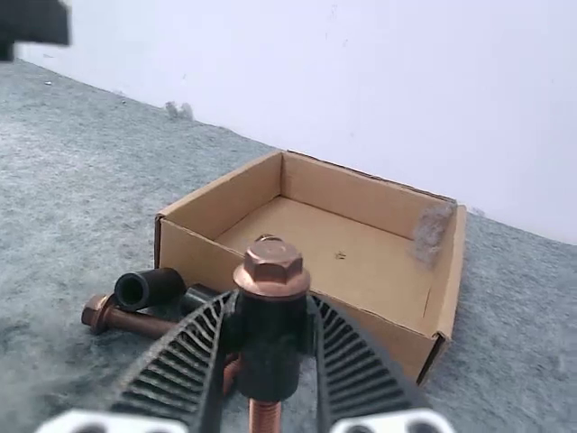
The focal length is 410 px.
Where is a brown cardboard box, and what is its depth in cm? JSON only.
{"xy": [352, 221], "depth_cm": 33.3}
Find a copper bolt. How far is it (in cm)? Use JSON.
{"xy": [263, 412], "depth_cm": 12.2}
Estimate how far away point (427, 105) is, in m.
0.392
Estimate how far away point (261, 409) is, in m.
0.121
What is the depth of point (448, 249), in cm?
25.5
